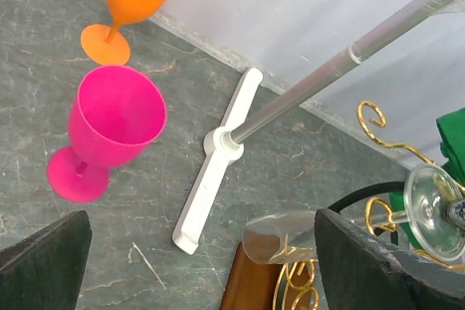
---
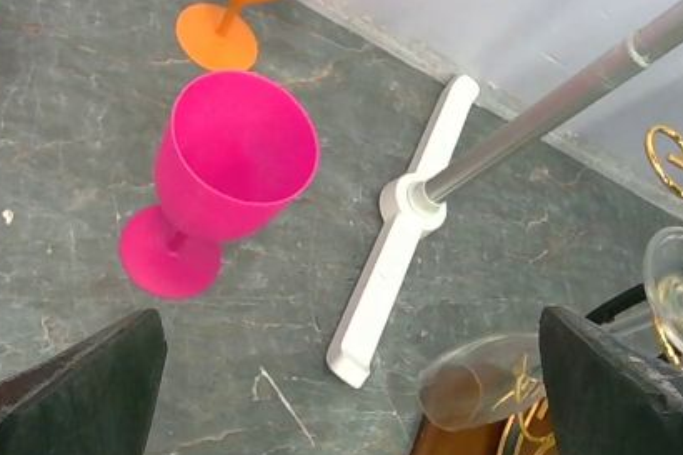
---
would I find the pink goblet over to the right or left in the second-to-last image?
left

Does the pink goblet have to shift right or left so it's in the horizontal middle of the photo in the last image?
right

